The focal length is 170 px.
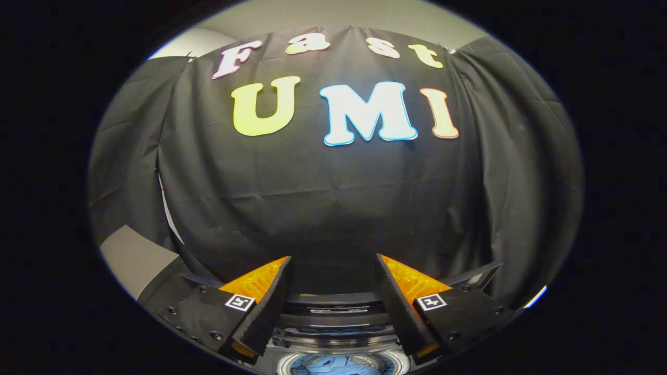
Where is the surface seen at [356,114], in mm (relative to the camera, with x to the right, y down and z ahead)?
(66, -339, 562)

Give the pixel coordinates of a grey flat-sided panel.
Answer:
(135, 258)

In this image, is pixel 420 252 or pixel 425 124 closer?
pixel 425 124

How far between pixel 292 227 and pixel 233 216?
30.4 centimetres

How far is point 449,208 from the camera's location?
0.664 meters

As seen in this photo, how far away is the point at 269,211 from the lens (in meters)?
0.666

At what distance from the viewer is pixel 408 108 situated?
21.77 inches

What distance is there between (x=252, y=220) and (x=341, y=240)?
0.400m

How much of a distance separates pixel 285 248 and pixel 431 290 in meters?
0.718

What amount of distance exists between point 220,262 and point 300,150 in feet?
2.747

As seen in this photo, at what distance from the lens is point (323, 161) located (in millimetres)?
610

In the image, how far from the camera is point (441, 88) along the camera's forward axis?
0.535m

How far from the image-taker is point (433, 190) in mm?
627

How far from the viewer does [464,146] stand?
0.589 meters

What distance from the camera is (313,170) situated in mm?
619

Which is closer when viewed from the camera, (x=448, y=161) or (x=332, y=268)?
(x=448, y=161)

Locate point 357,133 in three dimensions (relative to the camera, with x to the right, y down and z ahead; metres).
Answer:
(0.069, -0.255, 0.578)
